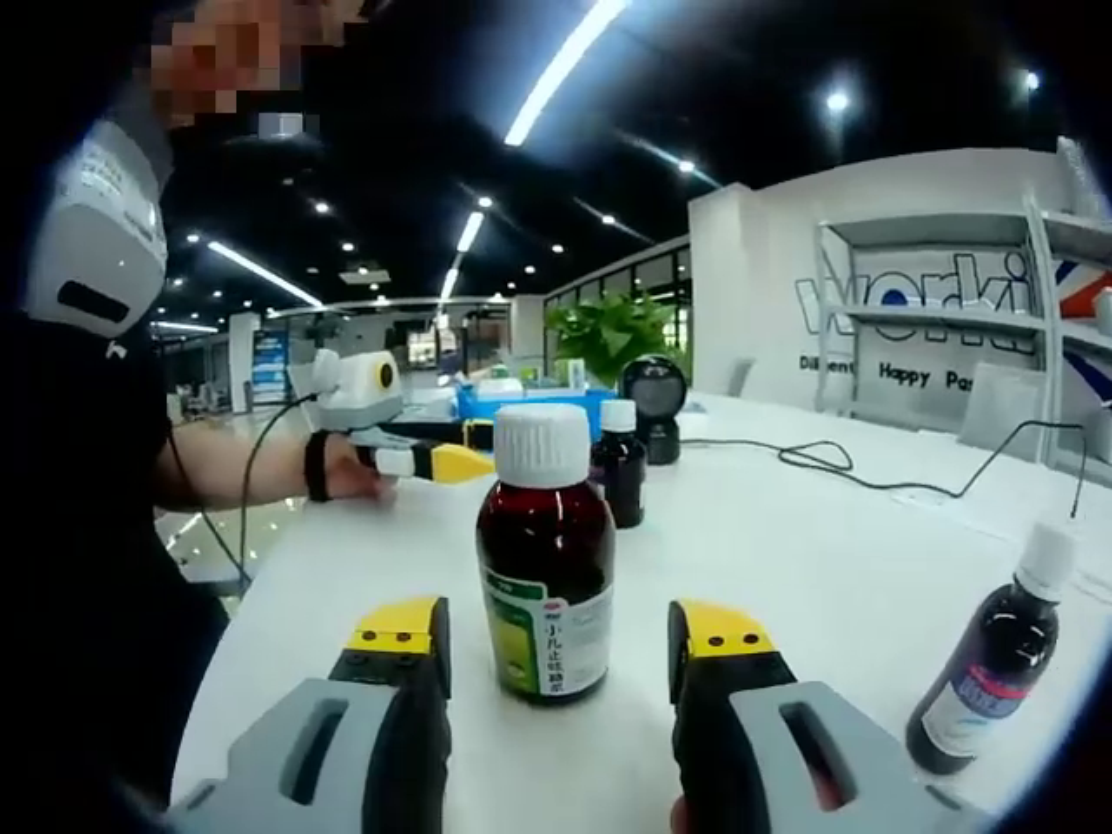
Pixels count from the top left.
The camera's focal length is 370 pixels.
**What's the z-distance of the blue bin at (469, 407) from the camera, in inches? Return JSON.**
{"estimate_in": 21.4}

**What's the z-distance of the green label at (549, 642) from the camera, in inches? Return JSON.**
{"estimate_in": 4.2}

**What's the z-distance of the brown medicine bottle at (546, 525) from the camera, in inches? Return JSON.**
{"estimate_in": 4.1}

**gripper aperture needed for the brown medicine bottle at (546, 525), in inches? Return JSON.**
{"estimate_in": 1.7}

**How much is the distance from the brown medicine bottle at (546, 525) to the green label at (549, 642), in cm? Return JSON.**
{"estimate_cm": 4.4}

